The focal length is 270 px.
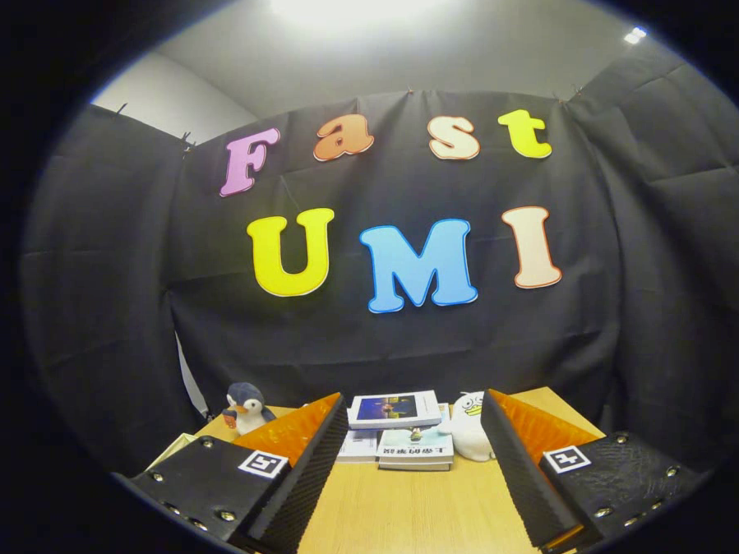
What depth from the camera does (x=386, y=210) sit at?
2.910ft

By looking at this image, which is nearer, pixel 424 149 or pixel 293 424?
pixel 293 424

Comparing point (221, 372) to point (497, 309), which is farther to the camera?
point (221, 372)

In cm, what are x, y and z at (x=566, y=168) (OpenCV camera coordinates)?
(72.6, -50.4, 74.9)

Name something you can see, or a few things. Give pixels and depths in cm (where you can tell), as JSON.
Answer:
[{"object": "light wooden bench", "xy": [405, 512]}, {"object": "small grey-and-white plush penguin", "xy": [245, 408], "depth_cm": 55.9}, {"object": "white plush duck", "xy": [469, 425], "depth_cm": 45.8}]

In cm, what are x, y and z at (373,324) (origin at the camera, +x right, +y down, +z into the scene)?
(1.1, 17.9, 88.3)

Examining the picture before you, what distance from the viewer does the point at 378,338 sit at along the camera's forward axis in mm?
879

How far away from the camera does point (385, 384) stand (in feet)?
2.85

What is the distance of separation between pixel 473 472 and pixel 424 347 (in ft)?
1.66

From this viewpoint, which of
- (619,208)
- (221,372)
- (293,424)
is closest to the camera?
(293,424)

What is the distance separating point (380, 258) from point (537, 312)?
0.57 meters

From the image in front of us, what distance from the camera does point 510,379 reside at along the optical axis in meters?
0.78

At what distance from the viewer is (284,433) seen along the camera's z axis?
0.314ft

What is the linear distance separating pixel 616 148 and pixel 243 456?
4.073 ft

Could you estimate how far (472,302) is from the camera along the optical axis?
0.82 meters

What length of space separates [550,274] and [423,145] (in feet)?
2.28

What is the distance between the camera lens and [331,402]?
132mm

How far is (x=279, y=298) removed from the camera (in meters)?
0.94
